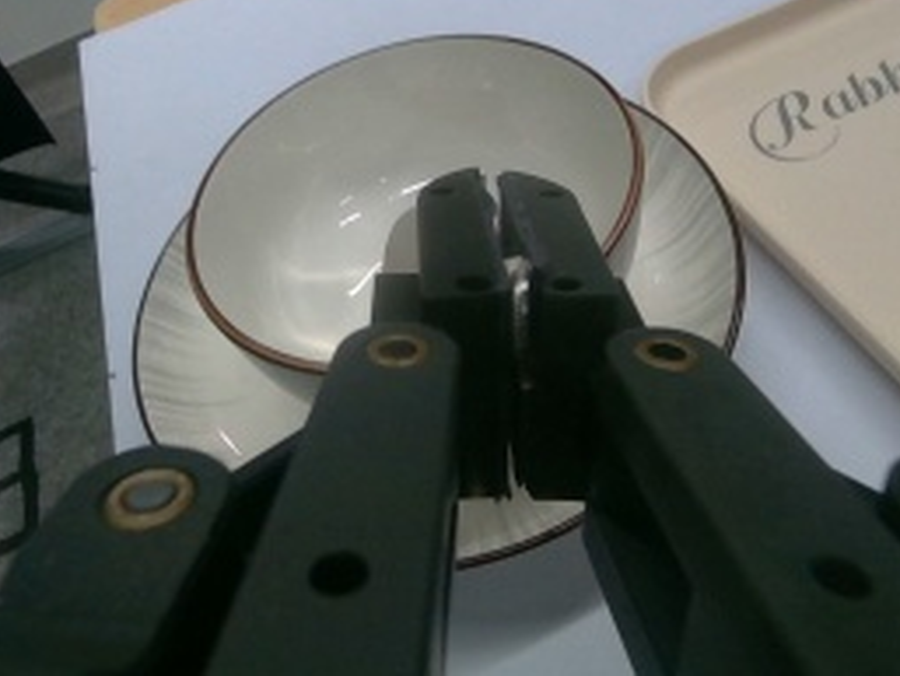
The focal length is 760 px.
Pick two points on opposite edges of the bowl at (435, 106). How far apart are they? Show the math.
Physical span ≈ 11.6 cm
Edges: (192, 266), (626, 106)
Span in the image = √((626 - 192)² + (266 - 106)²) = 463 px
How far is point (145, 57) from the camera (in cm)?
40.5
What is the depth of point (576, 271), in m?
0.091
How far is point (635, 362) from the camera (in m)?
0.077
